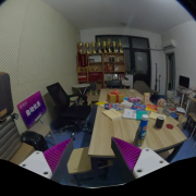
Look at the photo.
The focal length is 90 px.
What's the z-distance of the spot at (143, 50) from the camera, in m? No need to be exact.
3.38 metres.
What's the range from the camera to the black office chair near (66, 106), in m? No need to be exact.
Looks like 1.91 metres.
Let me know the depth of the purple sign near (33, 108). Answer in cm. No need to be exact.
Its depth is about 133 centimetres.
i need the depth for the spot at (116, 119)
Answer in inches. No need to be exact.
Approximately 36 inches.
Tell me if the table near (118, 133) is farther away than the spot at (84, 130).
No
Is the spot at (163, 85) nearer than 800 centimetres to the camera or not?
Yes
